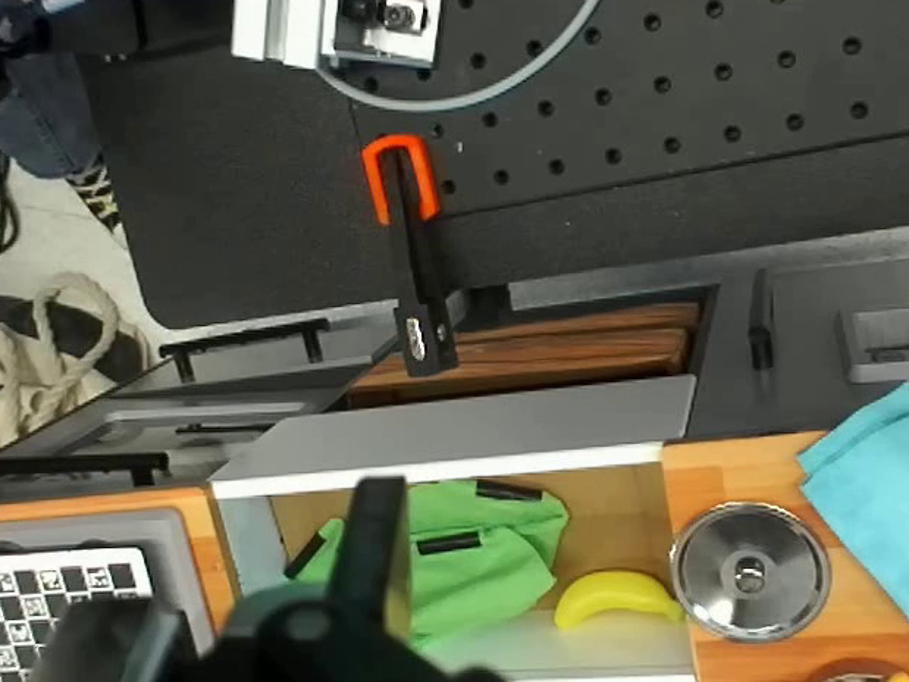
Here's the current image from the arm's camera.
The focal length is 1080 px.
### Which vertical rule-of-thirds line is the metal lid nearer to: left or right?
A: right
B: left
A

### If the metal lid slid sideways at a constant speed, which way, left or right, would get it out of the photo later?
A: left
B: right
A

